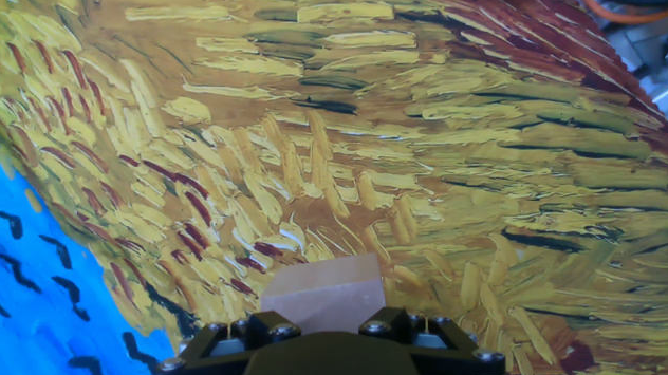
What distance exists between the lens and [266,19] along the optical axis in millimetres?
374

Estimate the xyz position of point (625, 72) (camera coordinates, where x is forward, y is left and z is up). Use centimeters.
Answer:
(35.5, -21.7, 8.6)

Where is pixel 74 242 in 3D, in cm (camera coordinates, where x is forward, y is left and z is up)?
(41.4, 22.2, -4.7)

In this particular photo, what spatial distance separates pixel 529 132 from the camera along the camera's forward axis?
36.7 centimetres

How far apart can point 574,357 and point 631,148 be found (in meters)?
0.17

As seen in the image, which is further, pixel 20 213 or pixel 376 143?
pixel 20 213

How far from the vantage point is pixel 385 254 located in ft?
1.28

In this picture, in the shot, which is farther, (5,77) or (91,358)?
(91,358)

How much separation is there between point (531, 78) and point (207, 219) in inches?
11.04

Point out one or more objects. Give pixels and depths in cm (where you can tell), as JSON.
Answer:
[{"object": "painted yellow-and-blue cloth", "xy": [399, 179], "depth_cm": 38.2}, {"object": "small light tan wooden cube", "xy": [321, 297]}]

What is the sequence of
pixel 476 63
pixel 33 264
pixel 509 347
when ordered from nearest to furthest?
1. pixel 476 63
2. pixel 509 347
3. pixel 33 264

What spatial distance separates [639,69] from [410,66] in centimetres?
16.9

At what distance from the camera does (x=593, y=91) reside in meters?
0.36

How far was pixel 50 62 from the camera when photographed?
1.295ft

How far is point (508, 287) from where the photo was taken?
0.38m

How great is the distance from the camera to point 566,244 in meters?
0.38

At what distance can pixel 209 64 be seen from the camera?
383mm

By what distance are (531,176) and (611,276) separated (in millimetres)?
101
